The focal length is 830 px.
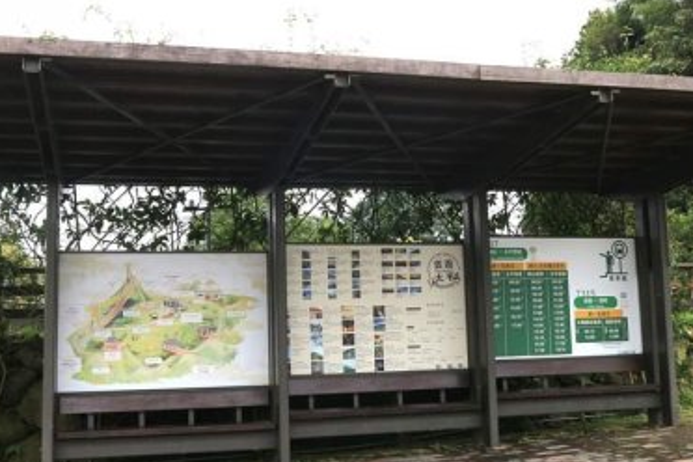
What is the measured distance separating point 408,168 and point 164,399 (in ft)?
11.0

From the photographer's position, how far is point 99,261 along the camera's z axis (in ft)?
25.6

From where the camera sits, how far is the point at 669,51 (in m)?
30.5

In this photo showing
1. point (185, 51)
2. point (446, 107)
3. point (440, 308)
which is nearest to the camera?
point (185, 51)

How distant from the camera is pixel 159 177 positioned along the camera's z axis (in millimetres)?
8675

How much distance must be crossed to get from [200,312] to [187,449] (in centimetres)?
128

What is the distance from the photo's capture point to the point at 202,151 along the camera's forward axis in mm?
7871

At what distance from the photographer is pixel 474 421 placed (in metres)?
8.44

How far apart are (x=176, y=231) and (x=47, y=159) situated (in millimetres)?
2073

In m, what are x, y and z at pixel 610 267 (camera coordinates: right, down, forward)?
(2.99, 0.41, 9.32)

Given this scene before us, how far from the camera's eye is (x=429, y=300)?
341 inches

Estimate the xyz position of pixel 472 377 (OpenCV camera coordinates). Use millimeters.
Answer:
(1313, 1523, 8619)

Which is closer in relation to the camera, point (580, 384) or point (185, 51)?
point (185, 51)

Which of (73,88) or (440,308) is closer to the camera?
(73,88)

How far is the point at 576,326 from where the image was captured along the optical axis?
29.8 ft

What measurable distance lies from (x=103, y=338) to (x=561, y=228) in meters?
5.95

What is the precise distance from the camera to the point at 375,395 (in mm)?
8953

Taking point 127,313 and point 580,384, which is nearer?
point 127,313

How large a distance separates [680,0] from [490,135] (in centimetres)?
3041

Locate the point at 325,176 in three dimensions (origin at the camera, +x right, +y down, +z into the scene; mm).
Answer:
(-225, -585, 8827)

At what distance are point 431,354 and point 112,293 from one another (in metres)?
3.23

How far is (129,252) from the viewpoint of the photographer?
25.8 feet

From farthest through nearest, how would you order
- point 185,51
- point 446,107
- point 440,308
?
point 440,308 → point 446,107 → point 185,51
